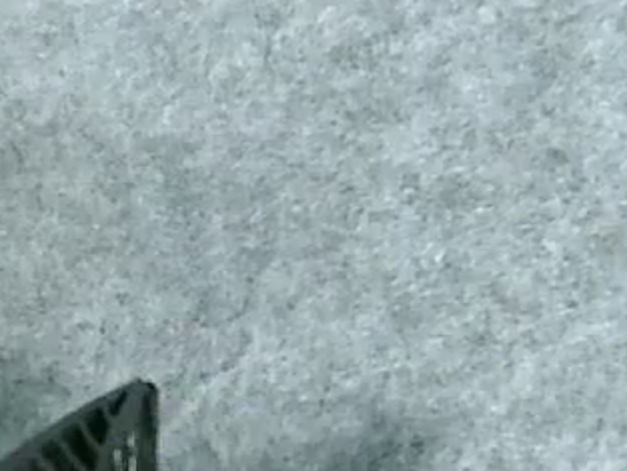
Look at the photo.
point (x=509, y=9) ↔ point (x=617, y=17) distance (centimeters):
2.0
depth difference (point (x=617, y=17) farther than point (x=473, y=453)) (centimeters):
2.7
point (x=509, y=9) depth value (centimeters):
17.9
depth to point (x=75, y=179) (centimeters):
16.3
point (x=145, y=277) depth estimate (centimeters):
15.8
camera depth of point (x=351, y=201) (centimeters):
16.5
